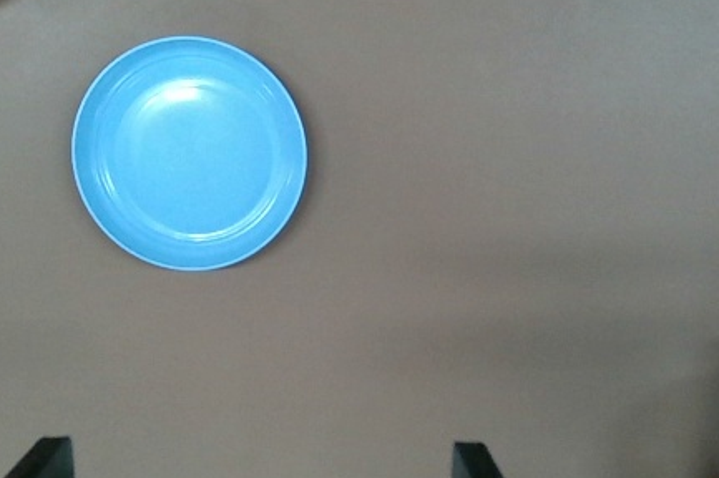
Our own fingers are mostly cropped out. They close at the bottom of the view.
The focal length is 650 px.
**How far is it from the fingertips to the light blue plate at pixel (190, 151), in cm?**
42.5 centimeters

